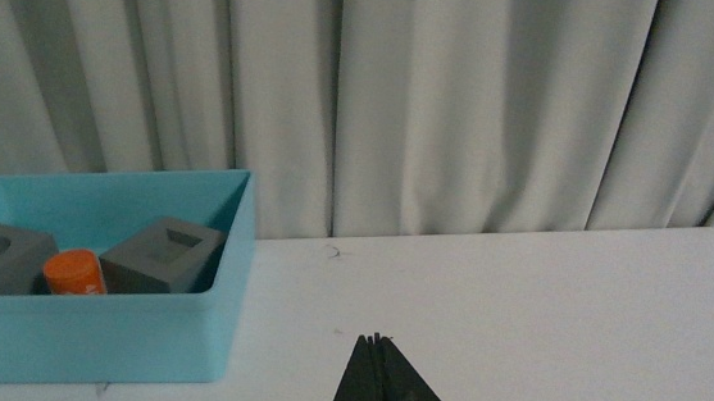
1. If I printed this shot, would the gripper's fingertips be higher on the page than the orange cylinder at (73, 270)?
No.
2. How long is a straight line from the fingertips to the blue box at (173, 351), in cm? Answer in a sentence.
The distance from the fingertips to the blue box at (173, 351) is 34.5 cm.
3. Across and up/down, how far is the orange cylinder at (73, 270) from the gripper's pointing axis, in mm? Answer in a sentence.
To center the orange cylinder at (73, 270) on the tool axis, the gripper moves 222 mm to the left and 187 mm down.
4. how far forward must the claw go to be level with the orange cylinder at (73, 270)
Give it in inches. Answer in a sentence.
Projected onto the approach axis, the distance from the fingertips to the orange cylinder at (73, 270) comes to 11.8 in.
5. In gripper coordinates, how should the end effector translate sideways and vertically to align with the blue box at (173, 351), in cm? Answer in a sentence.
The in-plane displacement from the gripper axis to the blue box at (173, 351) amounts to 12.2 cm to the left and 22.2 cm down.
